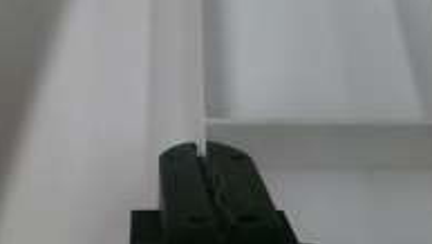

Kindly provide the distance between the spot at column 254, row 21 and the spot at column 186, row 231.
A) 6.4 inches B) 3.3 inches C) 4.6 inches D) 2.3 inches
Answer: A
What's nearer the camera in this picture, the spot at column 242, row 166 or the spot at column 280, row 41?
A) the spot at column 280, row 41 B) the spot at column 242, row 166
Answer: B
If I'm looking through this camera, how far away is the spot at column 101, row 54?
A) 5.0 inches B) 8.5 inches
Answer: B
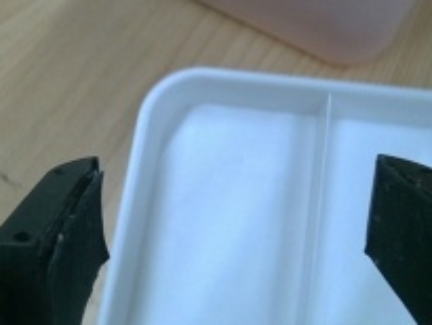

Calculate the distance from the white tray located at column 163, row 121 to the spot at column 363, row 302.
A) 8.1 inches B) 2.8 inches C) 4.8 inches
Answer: C
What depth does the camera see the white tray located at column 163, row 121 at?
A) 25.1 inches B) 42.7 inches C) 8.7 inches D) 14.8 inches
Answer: C
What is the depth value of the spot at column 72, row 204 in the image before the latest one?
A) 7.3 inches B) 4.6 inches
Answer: A
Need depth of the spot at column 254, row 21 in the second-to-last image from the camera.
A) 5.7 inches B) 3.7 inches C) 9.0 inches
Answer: C
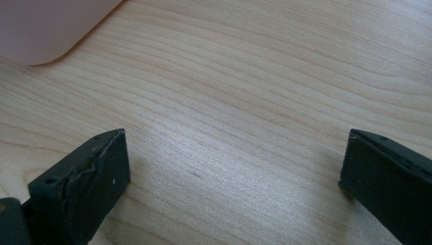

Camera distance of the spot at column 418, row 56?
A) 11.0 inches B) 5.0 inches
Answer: B
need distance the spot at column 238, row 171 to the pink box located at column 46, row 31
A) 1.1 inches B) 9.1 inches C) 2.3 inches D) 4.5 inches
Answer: D
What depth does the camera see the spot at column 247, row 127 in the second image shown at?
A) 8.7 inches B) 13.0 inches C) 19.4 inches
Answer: A
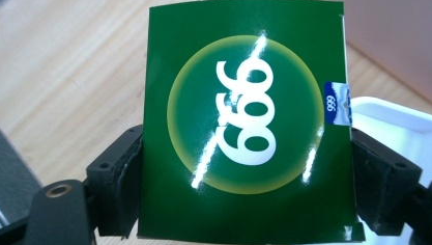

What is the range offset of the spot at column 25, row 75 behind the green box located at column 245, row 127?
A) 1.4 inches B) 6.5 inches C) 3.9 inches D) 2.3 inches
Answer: B
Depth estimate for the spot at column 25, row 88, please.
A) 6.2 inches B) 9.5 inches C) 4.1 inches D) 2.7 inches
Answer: B
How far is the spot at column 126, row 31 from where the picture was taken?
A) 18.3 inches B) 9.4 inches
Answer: B
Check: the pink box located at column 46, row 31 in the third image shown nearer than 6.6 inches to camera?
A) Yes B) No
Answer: A
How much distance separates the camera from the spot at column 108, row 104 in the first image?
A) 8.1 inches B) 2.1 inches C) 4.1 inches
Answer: A
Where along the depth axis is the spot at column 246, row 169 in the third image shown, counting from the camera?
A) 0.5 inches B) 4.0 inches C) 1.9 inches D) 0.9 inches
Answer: B
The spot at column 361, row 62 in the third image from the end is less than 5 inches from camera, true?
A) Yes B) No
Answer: B
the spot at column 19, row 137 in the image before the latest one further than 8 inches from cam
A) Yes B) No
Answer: B
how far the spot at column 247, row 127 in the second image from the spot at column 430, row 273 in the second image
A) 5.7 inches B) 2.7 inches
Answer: A
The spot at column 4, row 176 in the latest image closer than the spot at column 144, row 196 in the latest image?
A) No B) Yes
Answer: A
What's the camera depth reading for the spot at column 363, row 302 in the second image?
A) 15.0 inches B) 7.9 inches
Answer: B
